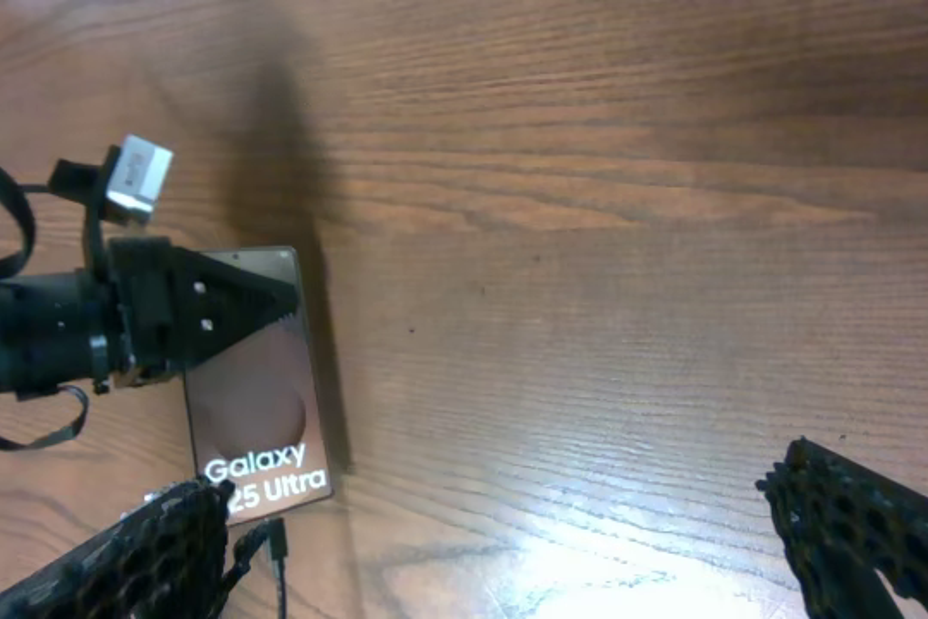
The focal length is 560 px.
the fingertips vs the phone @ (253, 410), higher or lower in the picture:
lower
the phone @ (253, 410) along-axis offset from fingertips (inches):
8.2
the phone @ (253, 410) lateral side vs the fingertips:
left
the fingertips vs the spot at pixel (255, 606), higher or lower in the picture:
higher
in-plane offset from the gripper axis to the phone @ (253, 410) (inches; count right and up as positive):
[-5.4, -4.9]
